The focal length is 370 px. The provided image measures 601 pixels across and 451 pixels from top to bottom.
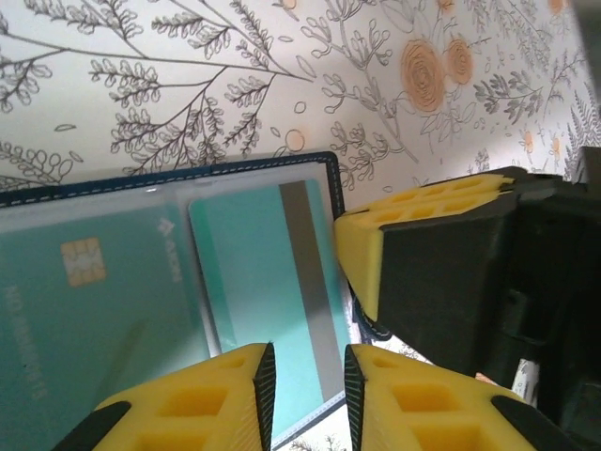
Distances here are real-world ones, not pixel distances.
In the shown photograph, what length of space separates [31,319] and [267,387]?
63mm

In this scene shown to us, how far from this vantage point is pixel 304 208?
145 millimetres

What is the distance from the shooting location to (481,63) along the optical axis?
234 millimetres

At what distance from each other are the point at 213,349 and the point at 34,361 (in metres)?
0.049

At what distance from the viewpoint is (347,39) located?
0.162 m

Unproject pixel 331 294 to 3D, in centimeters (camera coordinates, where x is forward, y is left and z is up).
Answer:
(15.1, -1.1, -2.8)

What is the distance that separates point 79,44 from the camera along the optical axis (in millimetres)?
100

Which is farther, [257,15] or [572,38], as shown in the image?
[572,38]

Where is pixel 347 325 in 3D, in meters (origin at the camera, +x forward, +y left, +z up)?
(0.158, -0.019, -0.043)

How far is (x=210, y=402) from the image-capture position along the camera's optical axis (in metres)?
0.071

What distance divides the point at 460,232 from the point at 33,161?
0.377ft

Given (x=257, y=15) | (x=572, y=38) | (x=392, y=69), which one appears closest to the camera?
(x=257, y=15)

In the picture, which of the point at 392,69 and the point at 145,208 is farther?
the point at 392,69

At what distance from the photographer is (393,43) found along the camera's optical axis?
0.181 metres

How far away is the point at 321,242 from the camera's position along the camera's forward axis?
0.489 ft

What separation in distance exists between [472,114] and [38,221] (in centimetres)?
23.2

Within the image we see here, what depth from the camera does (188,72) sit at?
4.69 inches

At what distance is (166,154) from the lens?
115 mm

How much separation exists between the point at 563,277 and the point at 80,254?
0.130 metres

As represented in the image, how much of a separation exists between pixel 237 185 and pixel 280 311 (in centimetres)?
4.9

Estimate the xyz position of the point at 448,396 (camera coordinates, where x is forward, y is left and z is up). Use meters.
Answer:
(0.068, -0.027, -0.032)

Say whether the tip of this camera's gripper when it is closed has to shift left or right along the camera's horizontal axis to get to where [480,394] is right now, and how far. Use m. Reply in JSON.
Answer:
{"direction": "right", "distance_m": 0.029}

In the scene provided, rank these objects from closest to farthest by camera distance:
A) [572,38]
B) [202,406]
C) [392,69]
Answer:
[202,406] < [392,69] < [572,38]

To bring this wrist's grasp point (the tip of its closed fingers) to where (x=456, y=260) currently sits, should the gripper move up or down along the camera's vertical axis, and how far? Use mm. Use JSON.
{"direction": "up", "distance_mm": 25}

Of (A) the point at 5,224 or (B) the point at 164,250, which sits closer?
(A) the point at 5,224

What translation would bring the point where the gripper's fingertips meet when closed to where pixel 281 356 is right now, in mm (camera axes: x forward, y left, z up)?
(43, 10, -15)

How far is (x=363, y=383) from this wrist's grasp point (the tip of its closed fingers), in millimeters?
24
